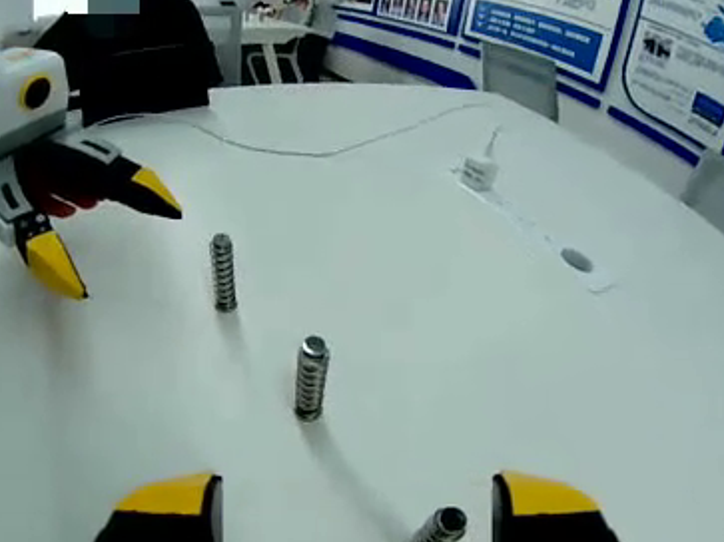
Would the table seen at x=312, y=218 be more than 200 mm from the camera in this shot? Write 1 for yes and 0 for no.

1

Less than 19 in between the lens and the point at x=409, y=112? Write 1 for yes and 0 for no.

0

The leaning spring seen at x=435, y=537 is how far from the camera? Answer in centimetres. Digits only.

14.0

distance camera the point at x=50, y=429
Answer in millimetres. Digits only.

182

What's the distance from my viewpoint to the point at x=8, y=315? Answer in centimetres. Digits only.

23.6

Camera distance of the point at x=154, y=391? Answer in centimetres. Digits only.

22.1

